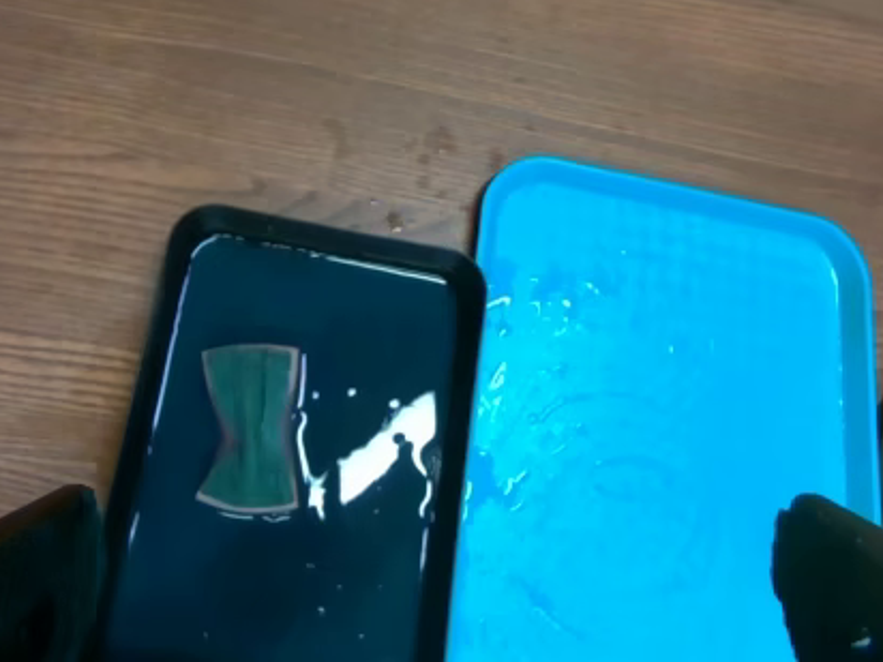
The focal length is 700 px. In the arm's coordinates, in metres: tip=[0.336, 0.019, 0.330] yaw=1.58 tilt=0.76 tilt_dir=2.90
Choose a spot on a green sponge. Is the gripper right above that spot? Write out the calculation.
Green sponge: pixel (251, 425)
Going straight down, the gripper lands at: (307, 484)
Error right in the picture ≈ -0.034 m
Error up in the picture ≈ 0.031 m
Picture right, in the arm's axes = (cos(yaw), sin(yaw)) = (cos(1.58), sin(1.58)) = (-0.009, 1.000)
Picture up, in the arm's axes = (-sin(yaw), cos(yaw)) = (-1.000, -0.009)
Move = error right × picture right + error up × picture up = -0.034 × (-0.009, 1.000) + 0.031 × (-1.000, -0.009) = (-0.031, -0.034) m
New position = tip + move = (0.336, 0.019) + (-0.031, -0.034) = (0.305, -0.015) m
Length of the move = √((-0.031)² + (-0.034)²) = 0.046 m
Lined up (within 0.02 m)? 0.046 ≥ 0.02, so no
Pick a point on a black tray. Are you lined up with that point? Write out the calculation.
Black tray: pixel (440, 598)
Going straight down, the gripper lands at: (307, 484)
Error right in the picture ≈ 0.078 m
Error up in the picture ≈ -0.063 m
Picture right, in the arm's axes = (cos(yaw), sin(yaw)) = (cos(1.58), sin(1.58)) = (-0.009, 1.000)
Picture up, in the arm's axes = (-sin(yaw), cos(yaw)) = (-1.000, -0.009)
Move = error right × picture right + error up × picture up = 0.078 × (-0.009, 1.000) + (-0.063) × (-1.000, -0.009) = (0.062, 0.079) m
New position = tip + move = (0.336, 0.019) + (0.062, 0.079) = (0.398, 0.098) m
Length of the move = √(0.062² + 0.079²) = 0.100 m
Lined up (within 0.02 m)? 0.100 ≥ 0.02, so no
